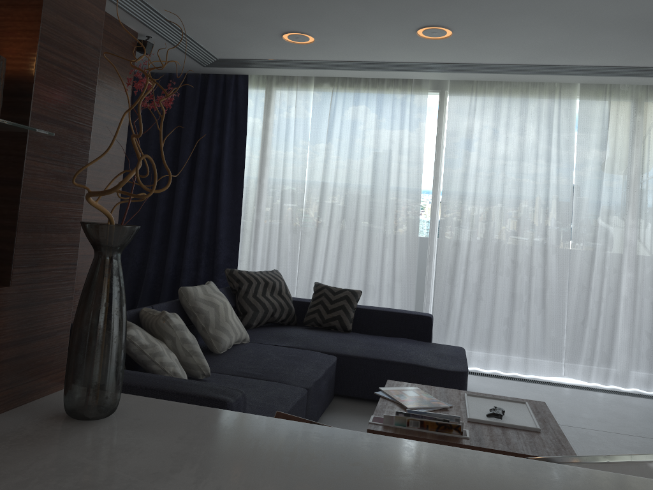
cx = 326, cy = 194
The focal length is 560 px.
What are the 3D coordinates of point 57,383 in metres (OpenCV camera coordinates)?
(-0.53, 0.37, 1.11)

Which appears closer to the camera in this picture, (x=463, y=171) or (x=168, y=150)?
(x=463, y=171)

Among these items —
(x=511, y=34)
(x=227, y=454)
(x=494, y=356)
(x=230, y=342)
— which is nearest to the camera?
(x=227, y=454)

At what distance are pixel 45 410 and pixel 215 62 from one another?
4.50 m

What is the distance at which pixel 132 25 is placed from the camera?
4339mm

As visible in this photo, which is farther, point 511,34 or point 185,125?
point 185,125

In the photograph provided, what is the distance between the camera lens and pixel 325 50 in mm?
4548

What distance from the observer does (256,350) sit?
3.52 m

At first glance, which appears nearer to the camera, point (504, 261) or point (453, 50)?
point (453, 50)

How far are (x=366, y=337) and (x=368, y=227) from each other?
1.26 m

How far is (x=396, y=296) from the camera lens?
5.14 meters

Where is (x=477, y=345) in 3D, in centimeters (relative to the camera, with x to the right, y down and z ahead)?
(132, 132, 495)

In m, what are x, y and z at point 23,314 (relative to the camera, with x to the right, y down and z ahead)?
(-0.54, 0.21, 1.01)

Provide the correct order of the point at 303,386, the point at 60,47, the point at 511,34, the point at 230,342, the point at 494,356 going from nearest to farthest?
the point at 60,47
the point at 303,386
the point at 230,342
the point at 511,34
the point at 494,356

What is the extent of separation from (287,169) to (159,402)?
4.42 meters

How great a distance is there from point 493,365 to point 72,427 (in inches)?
178

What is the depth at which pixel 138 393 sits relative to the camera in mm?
2031

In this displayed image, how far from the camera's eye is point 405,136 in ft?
17.3

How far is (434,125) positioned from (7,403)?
4723mm

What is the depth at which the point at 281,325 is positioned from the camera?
14.9 ft

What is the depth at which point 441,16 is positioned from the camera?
365cm

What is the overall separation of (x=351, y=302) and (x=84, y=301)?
1.97m

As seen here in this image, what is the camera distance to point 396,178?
17.1 ft
